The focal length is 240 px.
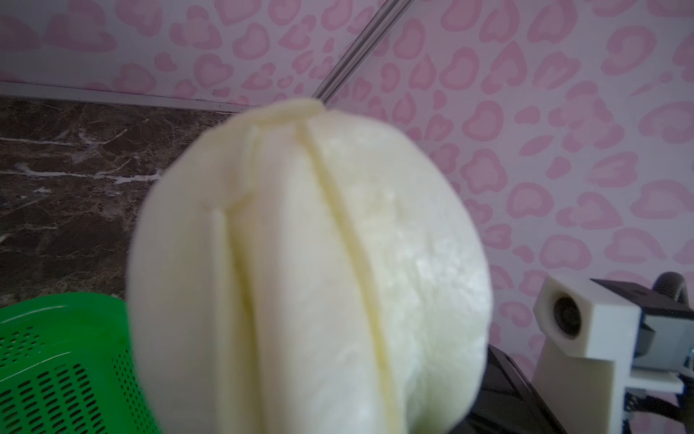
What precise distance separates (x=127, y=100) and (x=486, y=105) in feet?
2.110

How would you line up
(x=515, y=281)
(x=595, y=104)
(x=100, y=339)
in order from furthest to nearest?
(x=515, y=281) > (x=595, y=104) > (x=100, y=339)

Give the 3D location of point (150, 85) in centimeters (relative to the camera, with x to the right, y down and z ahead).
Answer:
(-32.5, -21.3, 42.1)

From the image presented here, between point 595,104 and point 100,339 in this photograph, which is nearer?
point 100,339

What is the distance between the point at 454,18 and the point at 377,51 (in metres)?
0.168

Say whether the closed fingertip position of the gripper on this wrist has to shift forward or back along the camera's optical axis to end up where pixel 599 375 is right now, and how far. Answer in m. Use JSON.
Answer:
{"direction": "forward", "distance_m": 0.024}

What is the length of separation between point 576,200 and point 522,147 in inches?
4.91

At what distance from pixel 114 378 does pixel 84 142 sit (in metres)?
0.291

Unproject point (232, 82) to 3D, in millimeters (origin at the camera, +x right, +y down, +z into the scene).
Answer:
(-216, -259, 502)

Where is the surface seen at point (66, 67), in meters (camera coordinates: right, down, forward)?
(-0.379, -0.195, 0.338)

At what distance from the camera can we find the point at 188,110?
0.454m

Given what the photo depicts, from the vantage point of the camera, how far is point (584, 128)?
40.3 centimetres

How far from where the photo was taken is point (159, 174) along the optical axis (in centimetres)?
38.3

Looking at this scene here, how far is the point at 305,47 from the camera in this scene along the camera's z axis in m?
0.517

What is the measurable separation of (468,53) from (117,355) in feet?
2.304

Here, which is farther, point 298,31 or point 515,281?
point 515,281

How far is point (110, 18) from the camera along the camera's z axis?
0.315 metres

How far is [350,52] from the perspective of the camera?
0.583 m

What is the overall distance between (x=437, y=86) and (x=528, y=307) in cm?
48.0

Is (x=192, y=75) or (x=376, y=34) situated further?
(x=376, y=34)

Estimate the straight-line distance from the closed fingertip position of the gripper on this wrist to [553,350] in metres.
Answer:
0.139

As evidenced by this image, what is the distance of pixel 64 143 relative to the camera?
0.321m

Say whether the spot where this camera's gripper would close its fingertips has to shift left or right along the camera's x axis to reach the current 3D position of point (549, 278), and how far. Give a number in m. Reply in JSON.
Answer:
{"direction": "right", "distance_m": 0.119}

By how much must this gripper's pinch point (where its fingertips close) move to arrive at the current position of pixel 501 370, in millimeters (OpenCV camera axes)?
(109, 44, 66)

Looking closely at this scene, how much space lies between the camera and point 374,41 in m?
0.557

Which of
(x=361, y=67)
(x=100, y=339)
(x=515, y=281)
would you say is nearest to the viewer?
(x=100, y=339)

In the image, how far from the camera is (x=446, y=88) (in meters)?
0.509
